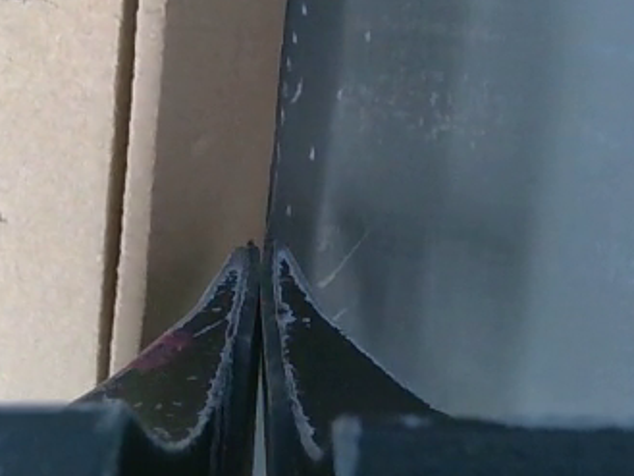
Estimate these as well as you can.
If you measured straight from the point at (453, 407) to the point at (415, 158) with a ruler, what would you get, in millimetres? A rough figure will do. Answer: 58
distance camera the point at (415, 158)
[millimetres] A rough figure will do. Answer: 173
Identify whichever of the point at (453, 407) and the point at (128, 185) lies farther from the camera. Answer: point at (453, 407)
What's the depth to the point at (37, 342), in millimetres? A rough figure will do. Answer: 140
How far apart, point to point, are the point at (128, 185) and the point at (8, 284), in millimetres? A rough figure will do. Answer: 33
In this picture, how far from the camera is the point at (203, 187), in millimetres? A rough figure will do. Answer: 146
Please report the distance between the lens and the point at (555, 54). [millimetres] A rough figure will do. Answer: 158
